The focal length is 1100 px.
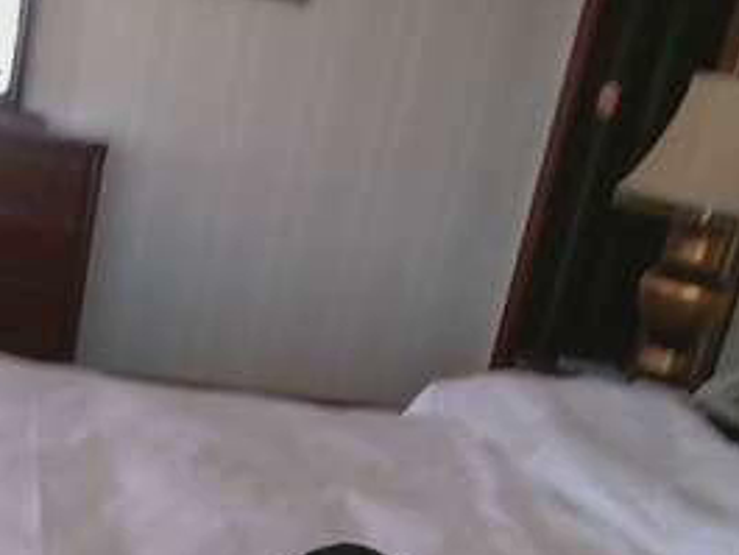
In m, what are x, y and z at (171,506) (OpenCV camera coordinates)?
(-0.216, 0.249, 1.170)

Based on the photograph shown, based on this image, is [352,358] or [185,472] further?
[352,358]

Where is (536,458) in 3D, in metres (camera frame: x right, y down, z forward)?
(0.244, 0.269, 1.648)

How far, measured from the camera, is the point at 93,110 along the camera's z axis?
3.439 meters

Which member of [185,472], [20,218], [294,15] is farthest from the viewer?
[294,15]

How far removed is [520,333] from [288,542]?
9.344 feet

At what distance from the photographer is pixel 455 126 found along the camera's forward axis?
12.656ft

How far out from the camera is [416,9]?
3.733 metres

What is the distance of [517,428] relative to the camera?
1754 mm

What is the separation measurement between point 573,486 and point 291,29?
238.3 centimetres

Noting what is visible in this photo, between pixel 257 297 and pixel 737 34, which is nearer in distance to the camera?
pixel 737 34

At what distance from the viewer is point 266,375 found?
3.804 meters

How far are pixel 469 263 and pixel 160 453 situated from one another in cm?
272.8

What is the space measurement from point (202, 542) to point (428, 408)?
3.028 ft

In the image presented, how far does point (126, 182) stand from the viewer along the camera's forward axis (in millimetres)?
3514

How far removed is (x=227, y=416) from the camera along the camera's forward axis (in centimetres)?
156.5

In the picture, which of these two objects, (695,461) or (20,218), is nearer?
(695,461)

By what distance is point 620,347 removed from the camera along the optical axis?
12.673ft

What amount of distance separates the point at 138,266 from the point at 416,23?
1204 mm

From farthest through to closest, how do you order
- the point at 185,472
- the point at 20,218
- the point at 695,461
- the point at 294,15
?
the point at 294,15 > the point at 20,218 > the point at 695,461 > the point at 185,472

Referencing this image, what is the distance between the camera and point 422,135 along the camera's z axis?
3822mm

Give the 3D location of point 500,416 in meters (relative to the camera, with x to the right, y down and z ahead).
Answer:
(0.208, 0.227, 1.803)

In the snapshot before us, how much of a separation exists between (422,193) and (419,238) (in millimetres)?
152
